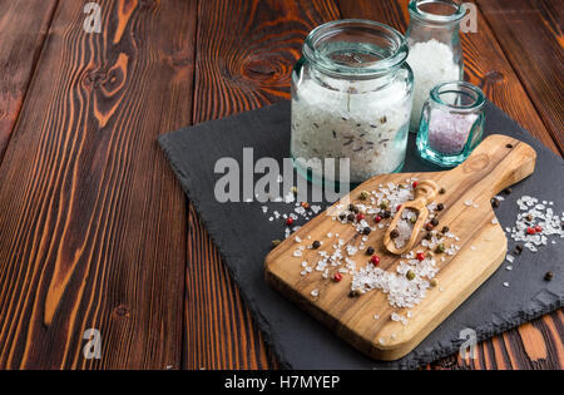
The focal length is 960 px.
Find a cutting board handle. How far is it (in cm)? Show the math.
Location: (499, 163)
Edges: (453, 171), (535, 153)
Apparent size = √((535 - 453)² + (171 - 153)²) = 84 px
Actual size ≈ 6.4 cm
Depth = focal length × actual size / apparent size = 960 × 6.4 / 84 = 73.1 cm
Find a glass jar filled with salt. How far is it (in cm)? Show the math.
Location: (351, 100)
Edges: (341, 181), (361, 20)
Apparent size = √((361 - 341)² + (181 - 20)²) = 162 px
Actual size ≈ 11.6 cm
Depth = focal length × actual size / apparent size = 960 × 11.6 / 162 = 68.7 cm
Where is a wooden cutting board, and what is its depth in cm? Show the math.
Location: (453, 270)
Edges: (315, 315), (533, 169)
Apparent size = √((533 - 315)² + (315 - 169)²) = 262 px
Actual size ≈ 17.5 cm
Depth = focal length × actual size / apparent size = 960 × 17.5 / 262 = 64.1 cm
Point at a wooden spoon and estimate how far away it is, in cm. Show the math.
Location: (419, 210)
Edges: (391, 252), (433, 181)
Apparent size = √((433 - 391)² + (252 - 181)²) = 82 px
Actual size ≈ 5.9 cm
Depth = focal length × actual size / apparent size = 960 × 5.9 / 82 = 69.1 cm
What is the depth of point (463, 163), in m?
0.726
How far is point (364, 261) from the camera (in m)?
0.650
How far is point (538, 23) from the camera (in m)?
0.935
